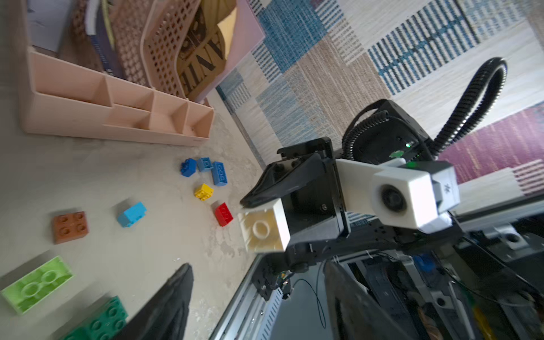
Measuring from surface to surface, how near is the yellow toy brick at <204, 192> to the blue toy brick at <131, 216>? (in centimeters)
13

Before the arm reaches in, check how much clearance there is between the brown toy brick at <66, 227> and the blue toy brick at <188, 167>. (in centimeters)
19

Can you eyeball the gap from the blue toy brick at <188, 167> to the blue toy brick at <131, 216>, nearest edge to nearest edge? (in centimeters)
13

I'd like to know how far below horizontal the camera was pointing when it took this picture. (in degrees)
26

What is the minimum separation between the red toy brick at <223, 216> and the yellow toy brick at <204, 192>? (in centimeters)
3

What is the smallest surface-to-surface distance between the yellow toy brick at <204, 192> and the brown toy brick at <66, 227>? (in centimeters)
20

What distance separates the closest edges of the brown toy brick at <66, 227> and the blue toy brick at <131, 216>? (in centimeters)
4

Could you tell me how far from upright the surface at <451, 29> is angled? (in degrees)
3

